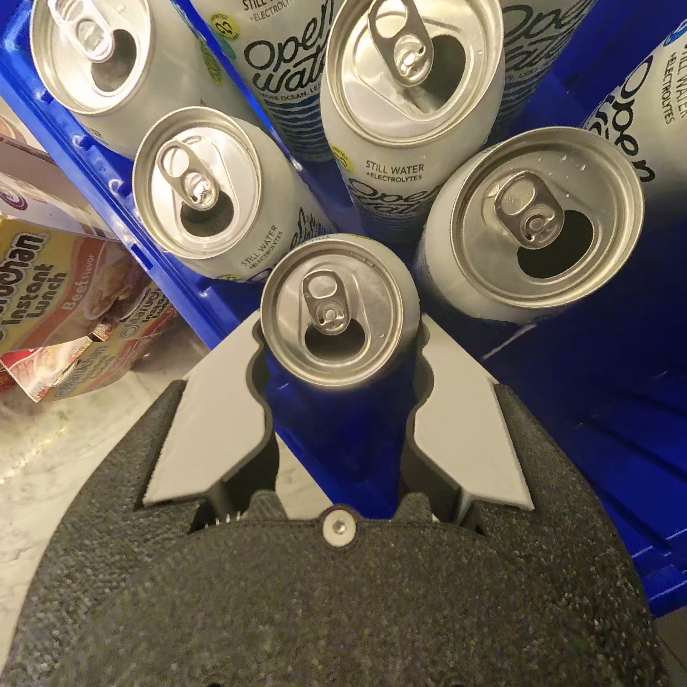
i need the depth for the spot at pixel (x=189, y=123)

4.3 in.

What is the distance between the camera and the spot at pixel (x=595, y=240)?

3.5 in.

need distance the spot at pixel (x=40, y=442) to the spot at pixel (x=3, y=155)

16.6 in.

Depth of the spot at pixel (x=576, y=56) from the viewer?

6.7 in.

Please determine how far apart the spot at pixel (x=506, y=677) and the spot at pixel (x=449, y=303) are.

4.0 in.

